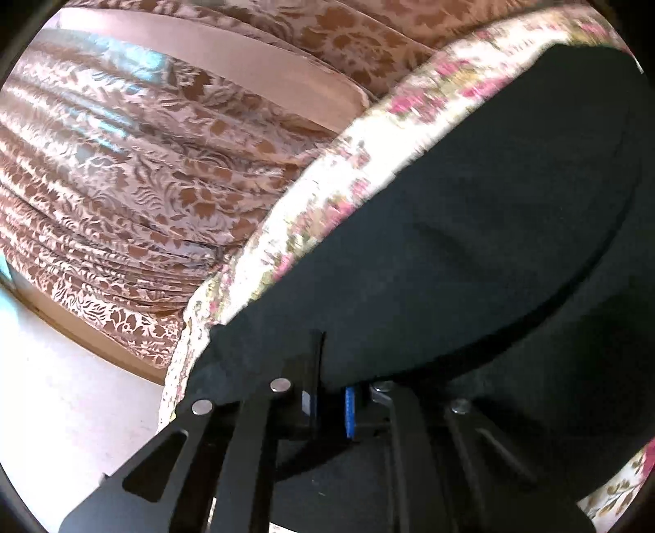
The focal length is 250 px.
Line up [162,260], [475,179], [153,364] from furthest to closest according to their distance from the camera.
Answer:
[153,364]
[162,260]
[475,179]

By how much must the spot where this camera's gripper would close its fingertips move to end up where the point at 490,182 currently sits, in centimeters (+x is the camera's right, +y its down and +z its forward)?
(9.4, -9.0, -1.3)

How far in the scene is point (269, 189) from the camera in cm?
54.1

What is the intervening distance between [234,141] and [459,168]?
0.41 m

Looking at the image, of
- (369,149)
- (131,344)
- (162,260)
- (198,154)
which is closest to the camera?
(369,149)

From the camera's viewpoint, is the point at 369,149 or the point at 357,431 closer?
the point at 357,431

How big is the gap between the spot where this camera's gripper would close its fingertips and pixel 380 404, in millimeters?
62

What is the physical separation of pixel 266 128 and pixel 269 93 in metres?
0.09

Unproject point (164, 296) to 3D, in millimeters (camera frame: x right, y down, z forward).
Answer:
(-543, 74, 711)

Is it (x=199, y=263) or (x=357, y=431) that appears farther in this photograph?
(x=199, y=263)

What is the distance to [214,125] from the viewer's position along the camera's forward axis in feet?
1.21

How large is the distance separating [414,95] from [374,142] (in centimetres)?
10.2

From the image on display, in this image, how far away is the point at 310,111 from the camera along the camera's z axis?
1.257 ft

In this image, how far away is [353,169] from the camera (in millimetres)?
314

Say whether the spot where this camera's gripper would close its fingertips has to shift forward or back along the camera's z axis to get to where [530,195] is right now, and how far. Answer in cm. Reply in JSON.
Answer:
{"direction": "back", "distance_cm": 3.7}

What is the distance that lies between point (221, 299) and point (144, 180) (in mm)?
335

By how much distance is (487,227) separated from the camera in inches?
4.20

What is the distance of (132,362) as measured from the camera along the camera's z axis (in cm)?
129.5

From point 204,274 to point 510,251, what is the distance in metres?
0.74

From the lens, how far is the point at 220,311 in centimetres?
52.0

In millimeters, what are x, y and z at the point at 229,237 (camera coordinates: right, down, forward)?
(-246, -94, 591)

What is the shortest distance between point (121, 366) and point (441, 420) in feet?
6.79

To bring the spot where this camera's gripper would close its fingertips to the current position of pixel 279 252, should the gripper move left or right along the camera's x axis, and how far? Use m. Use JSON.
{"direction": "left", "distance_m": 0.072}

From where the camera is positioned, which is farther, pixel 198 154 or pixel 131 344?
pixel 131 344

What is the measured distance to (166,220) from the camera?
0.51 metres

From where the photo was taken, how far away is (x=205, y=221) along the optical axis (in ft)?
1.78

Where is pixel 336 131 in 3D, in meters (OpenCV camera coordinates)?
(0.019, -0.274, 0.425)
